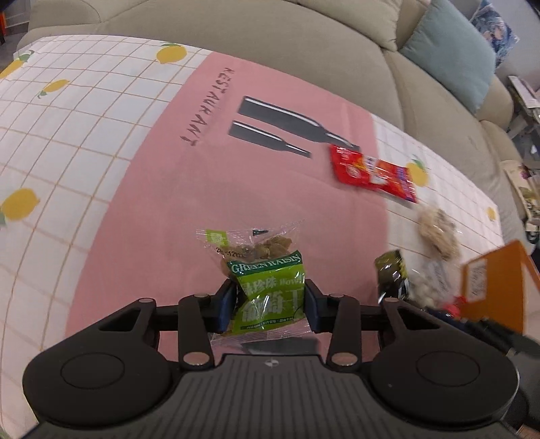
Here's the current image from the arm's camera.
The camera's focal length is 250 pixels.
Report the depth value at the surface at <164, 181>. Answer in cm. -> About 22.0 centimeters from the camera.
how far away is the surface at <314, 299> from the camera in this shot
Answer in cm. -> About 11.5 centimeters from the camera.
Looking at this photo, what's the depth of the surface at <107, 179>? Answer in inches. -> 7.9 inches or so.
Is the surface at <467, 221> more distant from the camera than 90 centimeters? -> Nope
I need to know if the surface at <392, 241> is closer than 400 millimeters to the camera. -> Yep
